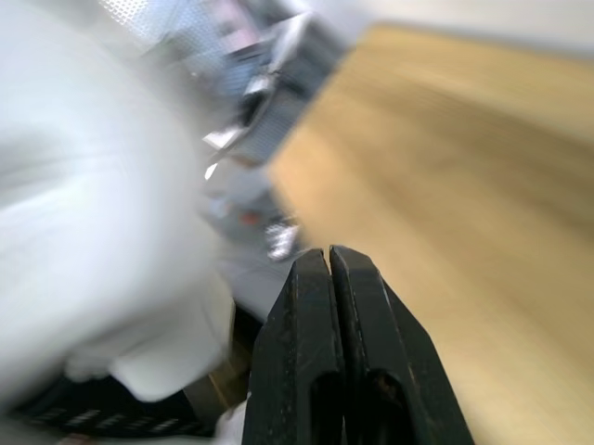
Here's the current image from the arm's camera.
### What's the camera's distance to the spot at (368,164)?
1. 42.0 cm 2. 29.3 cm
1

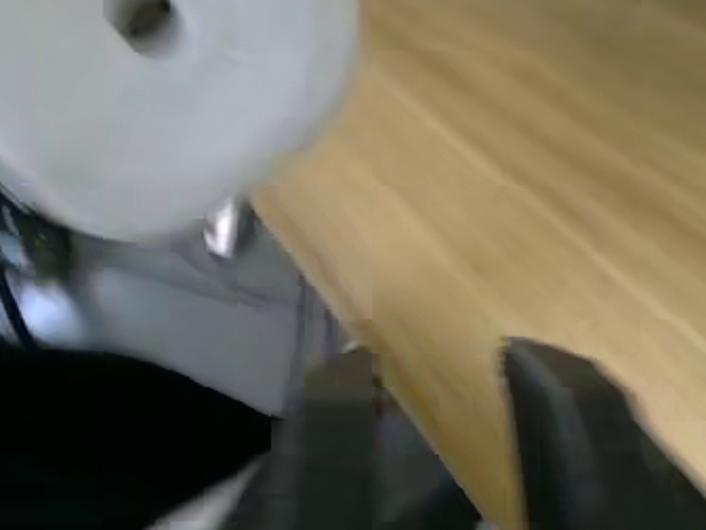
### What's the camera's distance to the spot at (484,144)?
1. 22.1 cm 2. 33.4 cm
2

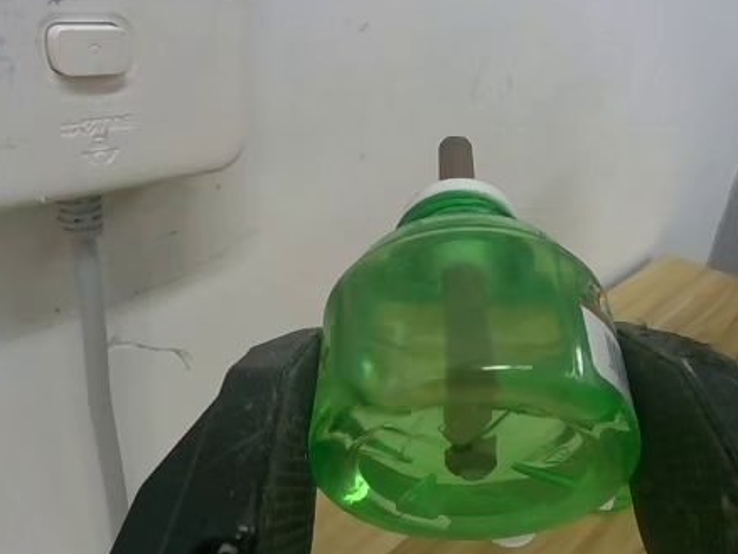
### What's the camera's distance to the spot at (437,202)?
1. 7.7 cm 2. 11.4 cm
2

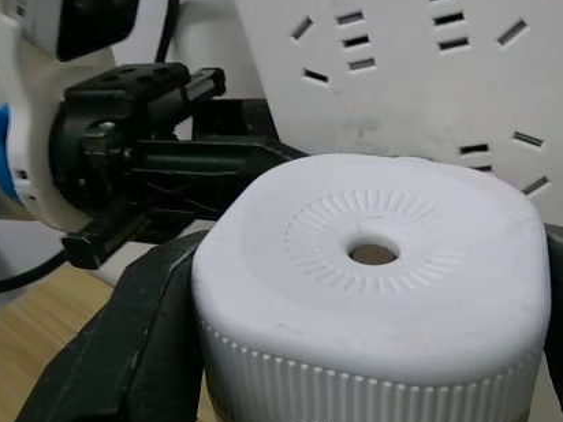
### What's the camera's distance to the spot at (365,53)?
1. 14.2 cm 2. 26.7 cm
1

